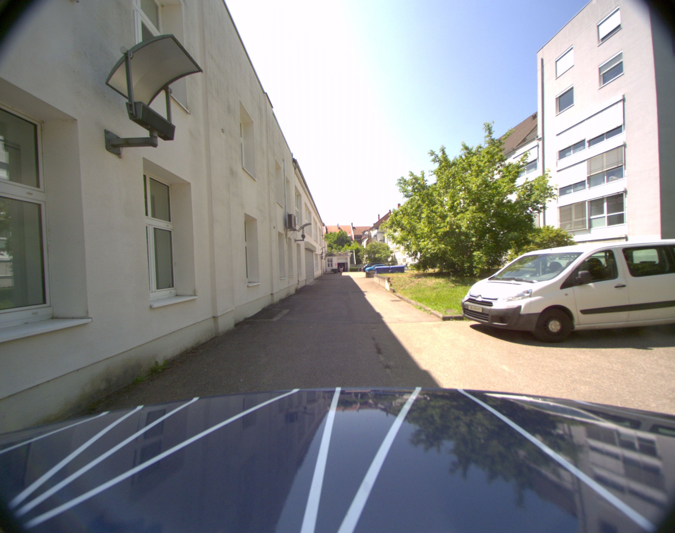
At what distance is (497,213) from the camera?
11.4 metres

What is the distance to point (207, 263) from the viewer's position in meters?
5.23

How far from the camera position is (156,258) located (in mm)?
4690

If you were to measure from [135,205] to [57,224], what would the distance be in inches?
36.9

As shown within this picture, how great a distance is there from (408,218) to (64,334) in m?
16.9

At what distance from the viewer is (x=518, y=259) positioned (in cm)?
598

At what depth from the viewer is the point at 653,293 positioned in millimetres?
4474

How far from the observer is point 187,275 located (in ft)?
15.3

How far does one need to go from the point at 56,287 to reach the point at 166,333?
1.61 meters

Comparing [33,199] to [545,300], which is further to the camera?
[545,300]

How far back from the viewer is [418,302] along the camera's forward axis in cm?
855

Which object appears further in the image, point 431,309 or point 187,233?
point 431,309

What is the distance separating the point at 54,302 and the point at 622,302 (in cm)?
869

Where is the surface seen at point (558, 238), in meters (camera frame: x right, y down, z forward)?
(15.23, -2.11, 16.42)

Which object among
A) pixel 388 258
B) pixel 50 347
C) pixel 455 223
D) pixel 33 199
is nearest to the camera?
pixel 50 347

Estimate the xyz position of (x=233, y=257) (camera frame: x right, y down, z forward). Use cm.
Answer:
(-289, -31, 649)

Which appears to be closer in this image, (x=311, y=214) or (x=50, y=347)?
(x=50, y=347)

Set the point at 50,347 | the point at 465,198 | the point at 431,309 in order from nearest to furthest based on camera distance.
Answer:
the point at 50,347 < the point at 431,309 < the point at 465,198

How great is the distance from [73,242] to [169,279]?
209 cm

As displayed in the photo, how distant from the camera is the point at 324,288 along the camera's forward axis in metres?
18.0

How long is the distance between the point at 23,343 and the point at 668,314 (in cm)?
971

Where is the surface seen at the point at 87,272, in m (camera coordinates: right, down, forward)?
(-2.94, 0.03, 2.77)

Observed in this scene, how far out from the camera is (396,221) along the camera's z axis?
1611cm
